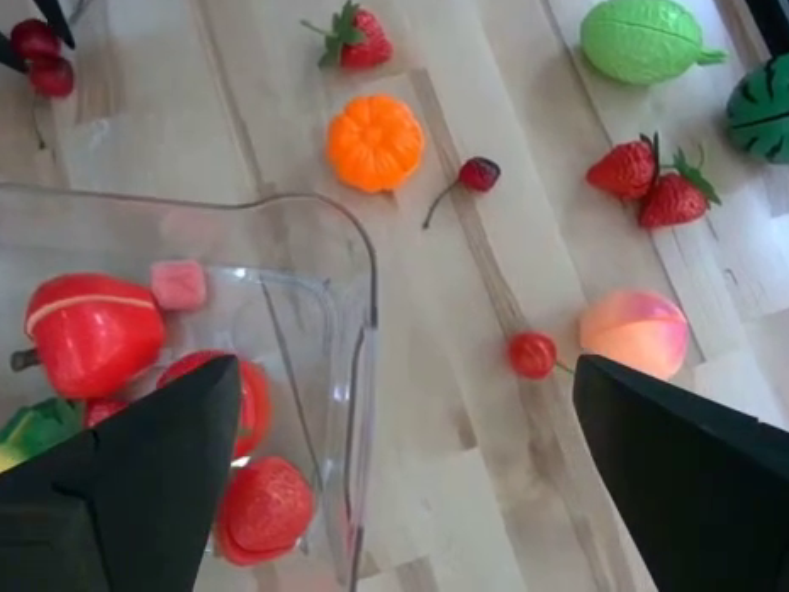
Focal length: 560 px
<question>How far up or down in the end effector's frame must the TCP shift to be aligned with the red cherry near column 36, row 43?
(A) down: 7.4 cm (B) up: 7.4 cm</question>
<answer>(B) up: 7.4 cm</answer>
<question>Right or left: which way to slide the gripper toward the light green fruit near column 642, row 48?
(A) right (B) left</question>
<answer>(A) right</answer>
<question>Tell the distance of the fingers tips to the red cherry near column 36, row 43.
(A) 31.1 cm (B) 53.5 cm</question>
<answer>(A) 31.1 cm</answer>
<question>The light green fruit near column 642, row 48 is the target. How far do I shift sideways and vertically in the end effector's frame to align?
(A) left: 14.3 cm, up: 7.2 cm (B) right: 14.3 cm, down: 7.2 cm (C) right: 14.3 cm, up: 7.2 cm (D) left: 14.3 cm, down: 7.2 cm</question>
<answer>(C) right: 14.3 cm, up: 7.2 cm</answer>
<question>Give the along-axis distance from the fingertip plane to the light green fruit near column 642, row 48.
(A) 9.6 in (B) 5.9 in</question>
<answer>(A) 9.6 in</answer>
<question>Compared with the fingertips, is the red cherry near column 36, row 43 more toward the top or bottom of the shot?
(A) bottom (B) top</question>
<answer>(B) top</answer>
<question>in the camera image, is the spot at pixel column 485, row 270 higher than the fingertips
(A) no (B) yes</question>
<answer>(B) yes</answer>
